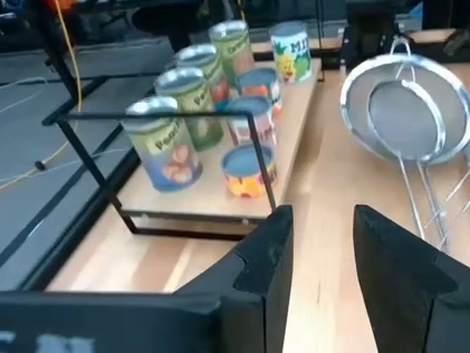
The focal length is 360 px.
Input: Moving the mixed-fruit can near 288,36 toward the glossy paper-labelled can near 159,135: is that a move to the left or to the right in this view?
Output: left
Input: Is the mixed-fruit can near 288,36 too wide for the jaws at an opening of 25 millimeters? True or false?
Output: true
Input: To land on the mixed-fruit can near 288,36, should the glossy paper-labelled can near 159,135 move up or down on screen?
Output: up
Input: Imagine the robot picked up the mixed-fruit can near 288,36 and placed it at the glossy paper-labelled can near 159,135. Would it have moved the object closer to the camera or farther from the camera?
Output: closer
